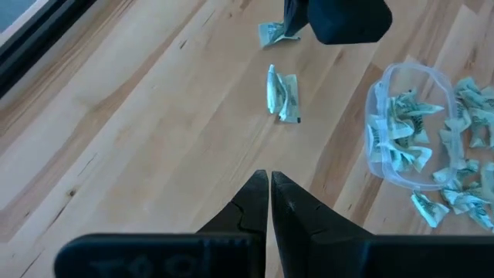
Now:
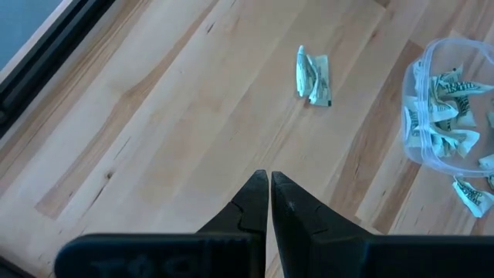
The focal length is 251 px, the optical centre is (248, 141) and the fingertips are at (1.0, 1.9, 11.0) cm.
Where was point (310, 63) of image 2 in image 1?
[280, 82]
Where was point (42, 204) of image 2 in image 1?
out of view
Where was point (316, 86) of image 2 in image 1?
[285, 104]
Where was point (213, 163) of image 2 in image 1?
[183, 179]
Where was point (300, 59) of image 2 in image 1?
[271, 78]
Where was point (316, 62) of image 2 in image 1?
[286, 81]
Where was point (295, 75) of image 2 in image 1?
[265, 92]
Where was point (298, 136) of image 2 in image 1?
[269, 151]
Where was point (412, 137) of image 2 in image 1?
[375, 152]
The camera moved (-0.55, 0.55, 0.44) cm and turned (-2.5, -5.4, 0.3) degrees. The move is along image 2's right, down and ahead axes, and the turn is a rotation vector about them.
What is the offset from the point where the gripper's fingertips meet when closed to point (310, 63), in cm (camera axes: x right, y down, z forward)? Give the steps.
Same point in image 1: (280, 82)
Lens distortion: small
With the camera's turn undone = (280, 82) rotated by (2.5, 5.4, -0.3) degrees = (305, 69)
Parallax in y = 69 - 63 = 6 px, too small to triangulate
Depth ≈ 29.0 cm
Right of the camera = (x - centre x) · depth / focal length = (310 - 248) · 29.0 / 251 = 7.2 cm
Down from the camera = (y - centre y) · depth / focal length = (63 - 141) · 29.0 / 251 = -9.0 cm
Offset = (right, down, depth) - fingertips = (7.2, -9.0, 29.0) - (1.0, 1.9, 11.0) = (6.2, -10.9, 18.0) cm
Between the fingers? no
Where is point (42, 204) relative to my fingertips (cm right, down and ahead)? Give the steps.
Same point in image 1: out of view, so can't triangulate
Depth ≈ 25.1 cm
Right of the camera ≈ -20.9 cm
Down from the camera ≈ 6.3 cm
Offset = (right, down, depth) - fingertips = (-20.9, 6.3, 25.1) - (1.0, 1.9, 11.0) = (-21.9, 4.4, 14.1) cm
Between the fingers? no
